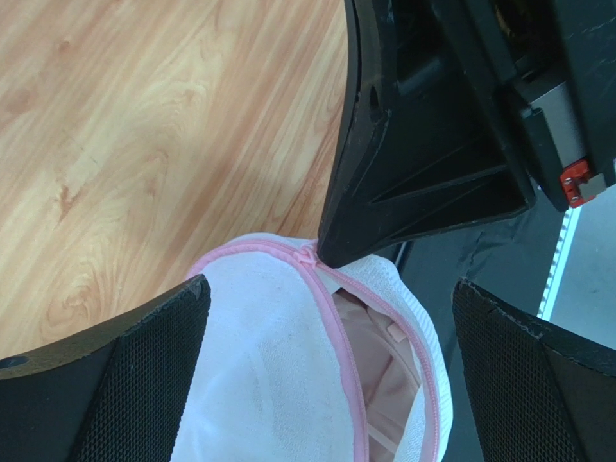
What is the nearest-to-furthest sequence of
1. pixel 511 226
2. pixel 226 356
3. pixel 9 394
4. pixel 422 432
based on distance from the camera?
pixel 9 394 → pixel 422 432 → pixel 226 356 → pixel 511 226

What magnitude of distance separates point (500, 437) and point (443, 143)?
82 mm

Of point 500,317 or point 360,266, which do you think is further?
point 360,266

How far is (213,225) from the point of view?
0.295 m

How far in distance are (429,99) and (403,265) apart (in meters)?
0.216

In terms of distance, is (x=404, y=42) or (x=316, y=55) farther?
(x=316, y=55)

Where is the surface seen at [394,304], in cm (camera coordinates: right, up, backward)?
(3.3, -2.8, -15.7)

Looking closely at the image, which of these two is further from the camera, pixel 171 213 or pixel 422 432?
pixel 171 213

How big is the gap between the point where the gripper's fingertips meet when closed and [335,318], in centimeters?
1.5

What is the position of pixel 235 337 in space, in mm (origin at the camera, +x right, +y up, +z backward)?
(-31, -46, -179)

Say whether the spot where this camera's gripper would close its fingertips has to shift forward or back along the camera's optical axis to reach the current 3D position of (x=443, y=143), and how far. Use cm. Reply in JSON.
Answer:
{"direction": "back", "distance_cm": 2.5}

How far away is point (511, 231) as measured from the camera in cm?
32.6

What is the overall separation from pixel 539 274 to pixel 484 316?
250mm

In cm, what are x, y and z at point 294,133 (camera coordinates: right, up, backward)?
(-0.9, 7.3, -31.6)

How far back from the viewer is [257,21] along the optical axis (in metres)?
0.327

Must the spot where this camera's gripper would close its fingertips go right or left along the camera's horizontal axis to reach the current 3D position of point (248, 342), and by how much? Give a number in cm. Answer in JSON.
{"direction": "left", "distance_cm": 3.2}

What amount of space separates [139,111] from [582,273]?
36.8 centimetres

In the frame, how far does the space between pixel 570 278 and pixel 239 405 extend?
0.291 meters

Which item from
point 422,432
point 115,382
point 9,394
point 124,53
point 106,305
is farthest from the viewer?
point 124,53

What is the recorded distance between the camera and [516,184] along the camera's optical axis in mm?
123

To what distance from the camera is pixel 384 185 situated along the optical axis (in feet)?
0.441

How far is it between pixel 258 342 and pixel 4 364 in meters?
0.103

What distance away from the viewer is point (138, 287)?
28.0cm

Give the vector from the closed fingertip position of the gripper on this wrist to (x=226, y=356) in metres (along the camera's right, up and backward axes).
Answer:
(-0.042, -0.033, -0.031)

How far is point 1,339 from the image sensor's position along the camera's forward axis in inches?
10.33

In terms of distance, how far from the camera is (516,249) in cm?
32.4

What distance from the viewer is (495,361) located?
106mm
